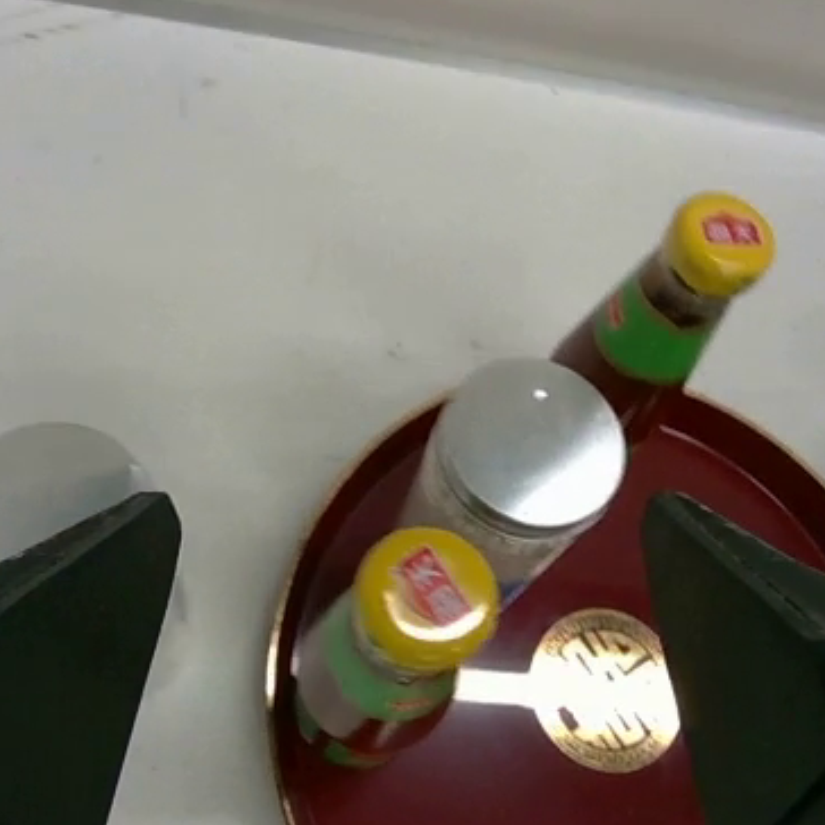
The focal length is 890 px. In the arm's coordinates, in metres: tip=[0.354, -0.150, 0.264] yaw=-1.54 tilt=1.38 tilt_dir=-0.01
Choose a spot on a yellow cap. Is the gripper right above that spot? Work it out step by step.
Yellow cap: pixel (429, 597)
Spot straight below the gripper: (342, 638)
Offset right in the image: about 0.017 m
Offset up in the image: about 0.004 m
Image right, in the arm's axes = (cos(yaw), sin(yaw)) = (cos(-1.54), sin(-1.54)) = (0.031, -1.000)
Image up, in the arm's axes = (-sin(yaw), cos(yaw)) = (1.000, 0.031)
Move = offset right * image right + offset up * image up = 0.017 * (0.031, -1.000) + 0.004 * (1.000, 0.031) = (0.005, -0.017) m
New position = tip + move = (0.354, -0.150) + (0.005, -0.017) = (0.359, -0.167) m
Length of the move = sqrt(0.005^2 + (-0.017)^2) = 0.018 m
Lined up (within 0.02 m)? 0.018 < 0.02, so yes
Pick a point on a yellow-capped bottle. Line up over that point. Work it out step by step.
Yellow-capped bottle: pixel (640, 345)
Spot straight below the gripper: (342, 638)
Offset right in the image: about 0.099 m
Offset up in the image: about 0.110 m
Image right, in the arm's axes = (cos(yaw), sin(yaw)) = (cos(-1.54), sin(-1.54)) = (0.031, -1.000)
Image up, in the arm's axes = (-sin(yaw), cos(yaw)) = (1.000, 0.031)
Move = offset right * image right + offset up * image up = 0.099 * (0.031, -1.000) + 0.110 * (1.000, 0.031) = (0.113, -0.096) m
New position = tip + move = (0.354, -0.150) + (0.113, -0.096) = (0.467, -0.246) m
Length of the move = sqrt(0.113^2 + (-0.096)^2) = 0.148 m
Already lined up (within 0.02 m)? 0.148 >= 0.02, so no
